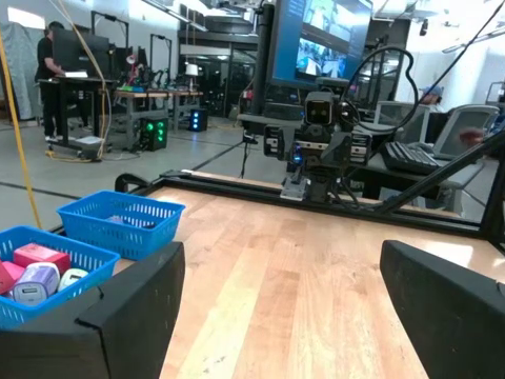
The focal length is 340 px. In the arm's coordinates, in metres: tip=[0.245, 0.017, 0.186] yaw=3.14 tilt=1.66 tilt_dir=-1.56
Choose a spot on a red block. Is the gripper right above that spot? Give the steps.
Red block: pixel (31, 254)
Going straight down, the gripper lands: below the image
Offset right in the image ≈ -0.234 m
Offset up in the image ≈ 0.236 m
Image right, in the arm's axes = (cos(yaw), sin(yaw)) = (cos(3.14), sin(3.14)) = (-1.000, 0.002)
Image up, in the arm's axes = (-sin(yaw), cos(yaw)) = (-0.002, -1.000)
Move = offset right * image right + offset up * image up = -0.234 * (-1.000, 0.002) + 0.236 * (-0.002, -1.000) = (0.234, -0.236) m
Goal = tip + move = (0.245, 0.017) + (0.234, -0.236) = (0.479, -0.219) m
Length of the move = sqrt(0.234^2 + (-0.236)^2) = 0.332 m
Lined up (within 0.02 m)? 0.332 >= 0.02, so no
